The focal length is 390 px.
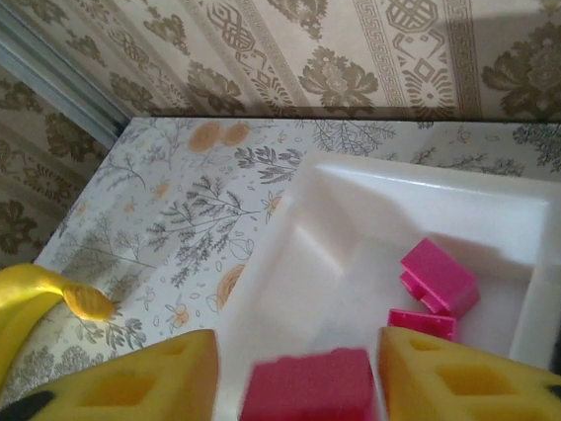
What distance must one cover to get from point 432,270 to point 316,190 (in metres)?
0.068

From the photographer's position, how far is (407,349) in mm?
78

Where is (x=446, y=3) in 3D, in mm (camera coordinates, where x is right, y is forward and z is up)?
(93, 207, 116)

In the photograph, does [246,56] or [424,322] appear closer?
[424,322]

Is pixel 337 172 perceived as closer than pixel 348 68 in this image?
Yes

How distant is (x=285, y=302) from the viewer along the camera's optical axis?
0.195 meters

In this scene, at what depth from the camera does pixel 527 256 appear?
169 mm

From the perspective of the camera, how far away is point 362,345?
214mm

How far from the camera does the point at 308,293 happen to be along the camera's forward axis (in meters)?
0.211

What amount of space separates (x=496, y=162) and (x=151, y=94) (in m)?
0.375

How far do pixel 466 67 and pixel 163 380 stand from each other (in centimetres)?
25.0

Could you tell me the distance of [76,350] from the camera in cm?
32.2

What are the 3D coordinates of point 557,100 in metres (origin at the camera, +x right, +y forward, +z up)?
(0.172, 0.229, 0.068)

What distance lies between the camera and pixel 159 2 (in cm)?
30.7

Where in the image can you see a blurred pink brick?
[311, 393]

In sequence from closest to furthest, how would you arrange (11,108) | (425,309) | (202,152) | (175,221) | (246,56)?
1. (425,309)
2. (246,56)
3. (175,221)
4. (202,152)
5. (11,108)

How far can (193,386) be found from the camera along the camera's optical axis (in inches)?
3.02

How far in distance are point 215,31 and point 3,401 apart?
354 mm
